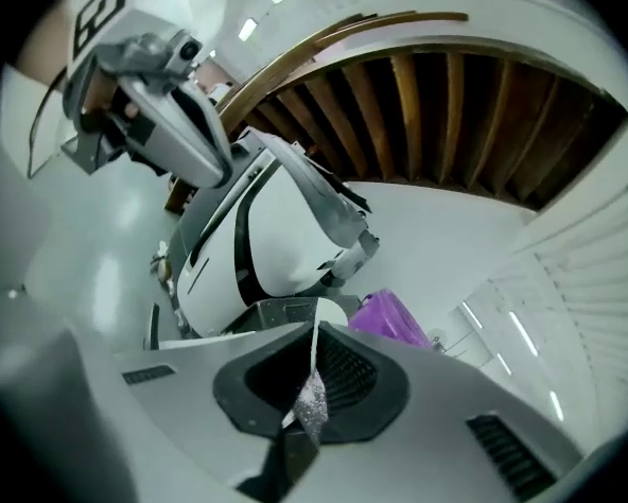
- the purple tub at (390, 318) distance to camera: 20.3 cm.
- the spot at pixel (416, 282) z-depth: 138.4 cm.
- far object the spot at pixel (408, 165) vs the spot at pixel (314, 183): The spot at pixel (408, 165).
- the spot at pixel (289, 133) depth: 133.3 cm.
